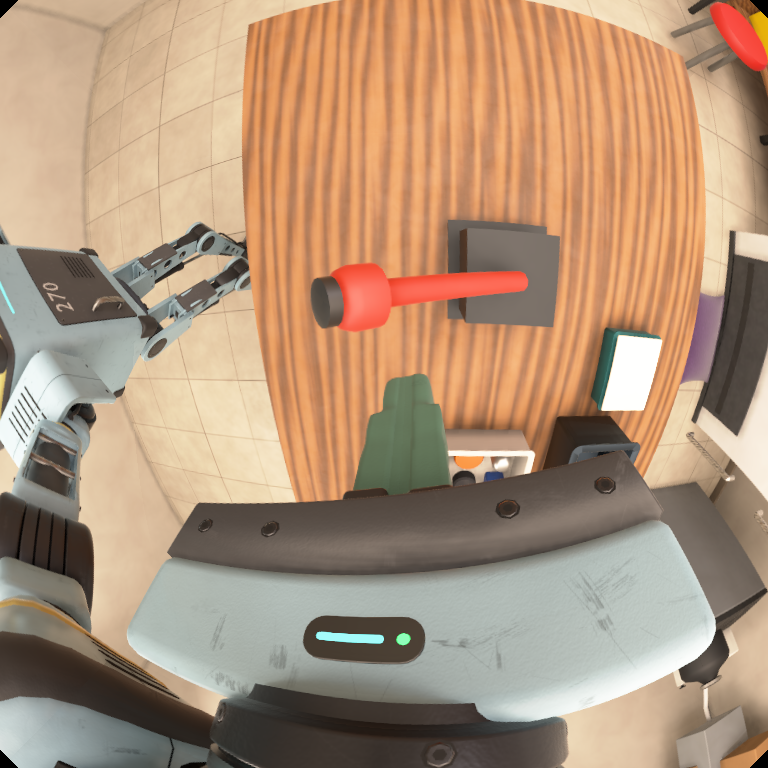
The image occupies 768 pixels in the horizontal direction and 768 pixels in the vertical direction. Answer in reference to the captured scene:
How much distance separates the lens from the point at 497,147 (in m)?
0.427

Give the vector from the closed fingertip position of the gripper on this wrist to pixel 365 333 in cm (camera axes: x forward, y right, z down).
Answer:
(45.8, -4.8, -10.2)

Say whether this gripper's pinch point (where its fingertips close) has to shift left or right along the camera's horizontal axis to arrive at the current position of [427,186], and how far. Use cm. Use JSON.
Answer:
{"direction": "right", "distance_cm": 6.3}

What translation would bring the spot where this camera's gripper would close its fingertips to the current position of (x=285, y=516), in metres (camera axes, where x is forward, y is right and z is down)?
(-0.086, -0.035, 0.025)

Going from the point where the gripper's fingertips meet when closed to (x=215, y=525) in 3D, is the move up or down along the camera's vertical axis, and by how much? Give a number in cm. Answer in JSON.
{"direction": "down", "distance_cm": 3.1}

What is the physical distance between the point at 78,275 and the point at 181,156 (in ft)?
4.282

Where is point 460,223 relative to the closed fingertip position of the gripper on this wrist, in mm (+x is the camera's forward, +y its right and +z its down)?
(339, 119, -280)

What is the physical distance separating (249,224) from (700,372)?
2204mm

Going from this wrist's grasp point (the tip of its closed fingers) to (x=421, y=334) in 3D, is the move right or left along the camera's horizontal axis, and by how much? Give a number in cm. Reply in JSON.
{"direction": "right", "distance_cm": 5.8}

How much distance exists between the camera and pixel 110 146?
1.112m

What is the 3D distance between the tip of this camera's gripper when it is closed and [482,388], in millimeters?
510

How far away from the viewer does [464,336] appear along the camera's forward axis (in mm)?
587

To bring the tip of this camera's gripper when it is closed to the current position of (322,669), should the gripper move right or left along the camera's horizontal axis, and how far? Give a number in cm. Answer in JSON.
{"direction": "left", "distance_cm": 2.2}

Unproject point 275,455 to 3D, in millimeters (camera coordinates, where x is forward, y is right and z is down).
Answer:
(1898, -682, 449)

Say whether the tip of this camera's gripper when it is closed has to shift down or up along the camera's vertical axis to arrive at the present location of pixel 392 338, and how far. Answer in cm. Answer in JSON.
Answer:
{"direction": "up", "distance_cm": 9.2}

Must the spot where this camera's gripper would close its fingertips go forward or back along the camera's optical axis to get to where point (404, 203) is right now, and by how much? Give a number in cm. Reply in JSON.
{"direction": "forward", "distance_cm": 34.5}

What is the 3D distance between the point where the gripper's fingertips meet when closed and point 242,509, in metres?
0.098

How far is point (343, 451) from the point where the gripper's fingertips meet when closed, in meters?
0.617

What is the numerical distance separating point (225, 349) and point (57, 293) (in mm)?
1300

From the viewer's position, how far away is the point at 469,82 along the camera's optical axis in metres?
0.375
